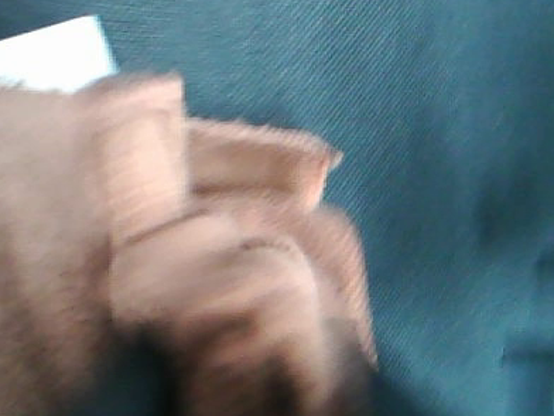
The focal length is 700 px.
In this picture, how far from the camera is the spot at pixel (441, 187)? Report lengths in metres.
~0.267 metres

The spot at pixel (363, 159) — depth? Report lengths in metres.
~0.242 metres

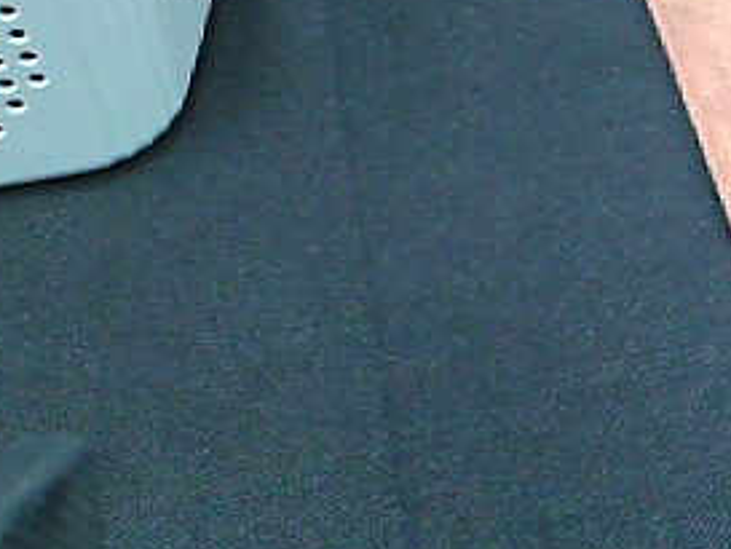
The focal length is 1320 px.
In this picture, how far from the camera is the spot at pixel (336, 518)? Report lengths in metres.
~0.386 metres

The spot at pixel (638, 127) — depth? Report lengths in metres.
~0.462 metres

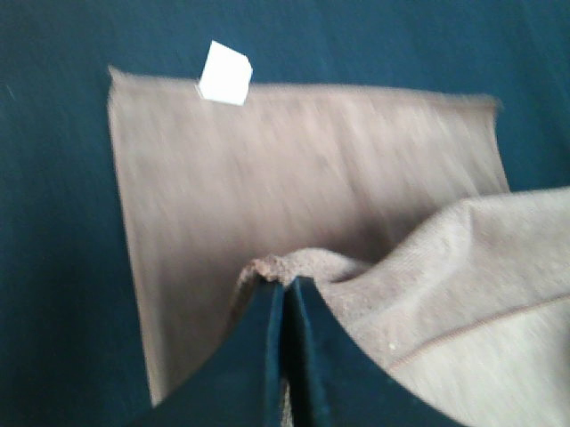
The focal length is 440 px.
In this picture, how far from the camera is the spot at pixel (32, 374)? Report lengths in metres.
~0.191 metres

The spot at pixel (412, 408) — depth? Report lengths in metres.
~0.063 metres

